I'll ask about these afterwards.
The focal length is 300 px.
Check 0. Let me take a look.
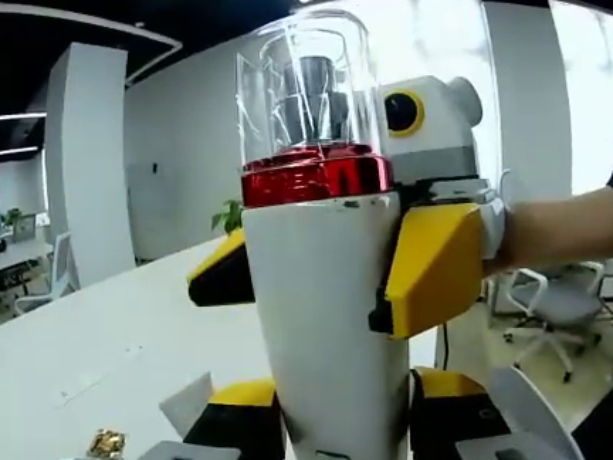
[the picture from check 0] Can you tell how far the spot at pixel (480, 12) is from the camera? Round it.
The camera sees the spot at pixel (480, 12) at a depth of 1.7m.
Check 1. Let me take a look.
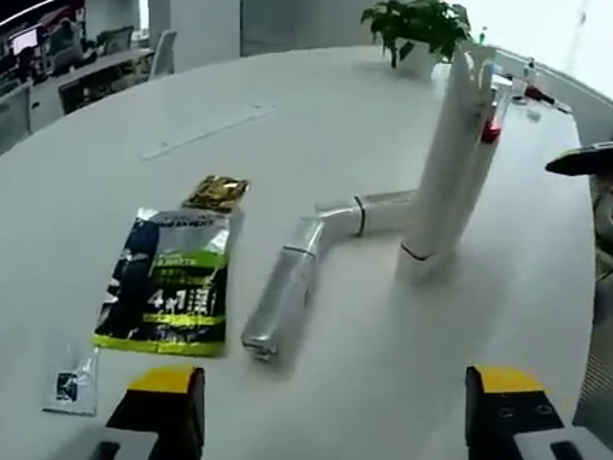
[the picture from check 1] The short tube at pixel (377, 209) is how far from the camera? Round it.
Relative to the camera, the short tube at pixel (377, 209) sits at a depth of 0.3m.
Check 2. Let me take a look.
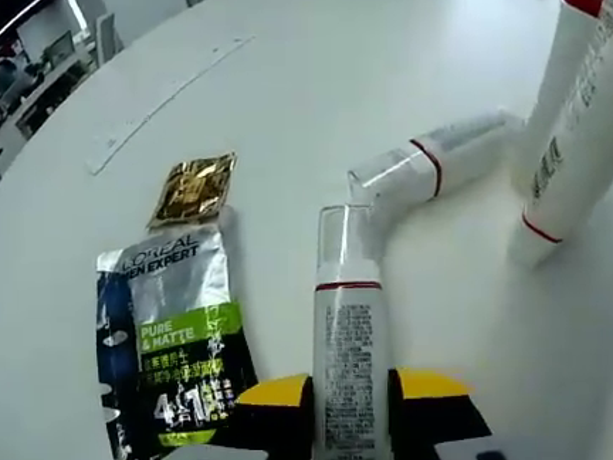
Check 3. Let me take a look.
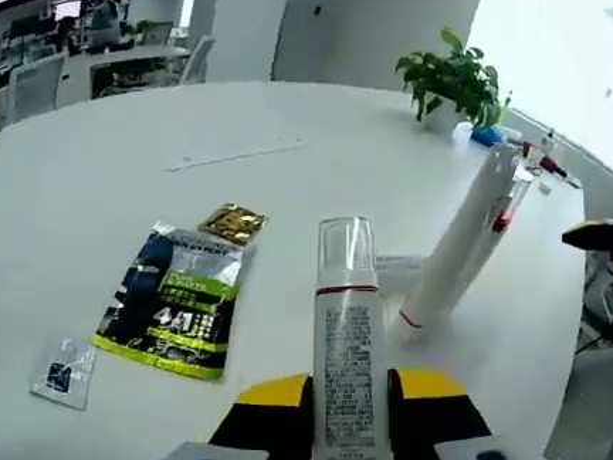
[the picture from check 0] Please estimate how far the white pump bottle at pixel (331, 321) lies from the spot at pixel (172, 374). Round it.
distance from the white pump bottle at pixel (331, 321) to the spot at pixel (172, 374) is roughly 0.6m
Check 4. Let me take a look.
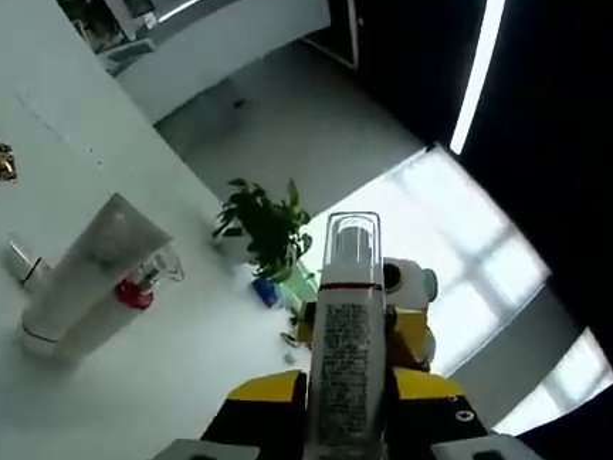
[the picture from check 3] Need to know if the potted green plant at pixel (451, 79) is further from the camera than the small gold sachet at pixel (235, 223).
yes
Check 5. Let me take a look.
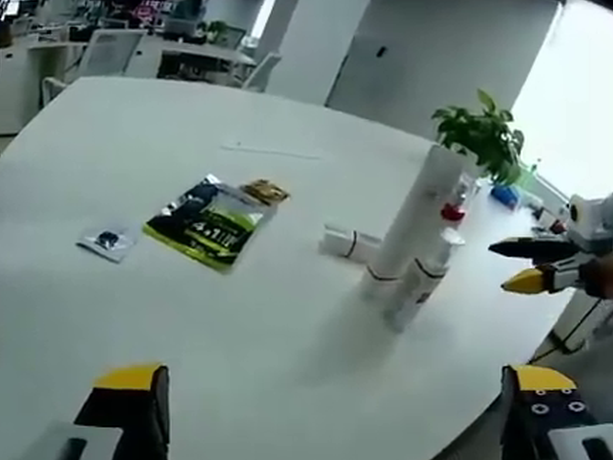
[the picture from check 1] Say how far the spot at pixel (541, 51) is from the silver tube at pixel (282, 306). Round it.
The distance from the spot at pixel (541, 51) to the silver tube at pixel (282, 306) is 2.5m.
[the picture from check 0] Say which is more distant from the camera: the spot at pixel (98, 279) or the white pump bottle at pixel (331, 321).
Between the white pump bottle at pixel (331, 321) and the spot at pixel (98, 279), the one that lies farther from the camera is the spot at pixel (98, 279).
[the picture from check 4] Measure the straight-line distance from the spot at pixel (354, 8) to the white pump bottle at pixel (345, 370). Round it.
Taking depth into account, the spot at pixel (354, 8) and the white pump bottle at pixel (345, 370) are 3.3m apart.
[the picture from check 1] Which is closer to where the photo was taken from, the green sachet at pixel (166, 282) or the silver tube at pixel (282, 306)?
Between the green sachet at pixel (166, 282) and the silver tube at pixel (282, 306), the one more in the foreground is the silver tube.
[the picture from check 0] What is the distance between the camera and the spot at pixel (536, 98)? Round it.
The image puts the spot at pixel (536, 98) at a depth of 1.7m.
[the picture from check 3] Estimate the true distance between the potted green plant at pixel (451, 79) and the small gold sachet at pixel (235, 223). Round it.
Going straight from the potted green plant at pixel (451, 79) to the small gold sachet at pixel (235, 223) covers 0.8m.
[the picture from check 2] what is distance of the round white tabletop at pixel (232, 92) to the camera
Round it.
The distance from the camera to the round white tabletop at pixel (232, 92) is 0.3m.
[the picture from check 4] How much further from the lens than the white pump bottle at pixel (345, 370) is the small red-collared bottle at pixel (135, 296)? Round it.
Behind the white pump bottle at pixel (345, 370), at a greater camera distance, sits the small red-collared bottle at pixel (135, 296), by 0.1m.
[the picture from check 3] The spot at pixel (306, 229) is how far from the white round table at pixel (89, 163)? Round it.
The vector from the white round table at pixel (89, 163) to the spot at pixel (306, 229) has a length of 0.4m.
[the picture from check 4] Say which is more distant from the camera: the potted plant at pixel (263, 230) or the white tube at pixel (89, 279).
Comparing the potted plant at pixel (263, 230) with the white tube at pixel (89, 279), the object at greater depth is the potted plant.
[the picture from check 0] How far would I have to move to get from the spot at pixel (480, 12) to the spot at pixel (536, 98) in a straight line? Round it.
The spot at pixel (536, 98) lies at a distance from the spot at pixel (480, 12) of about 0.9m.
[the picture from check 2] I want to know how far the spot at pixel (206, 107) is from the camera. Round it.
The distance from the camera to the spot at pixel (206, 107) is 0.3m.
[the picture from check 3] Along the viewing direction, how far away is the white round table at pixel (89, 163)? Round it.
The white round table at pixel (89, 163) sits 0.4m from the camera.
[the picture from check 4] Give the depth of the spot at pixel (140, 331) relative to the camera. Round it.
The spot at pixel (140, 331) lies at roughly 0.4m from the camera.
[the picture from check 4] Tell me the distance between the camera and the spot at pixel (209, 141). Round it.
As far as I can tell, the spot at pixel (209, 141) is 3.2m from the camera.
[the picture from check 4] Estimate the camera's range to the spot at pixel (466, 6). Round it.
The distance between the lens and the spot at pixel (466, 6) is 1.6m.
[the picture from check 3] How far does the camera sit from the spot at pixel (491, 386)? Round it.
The spot at pixel (491, 386) is at a depth of 0.2m.
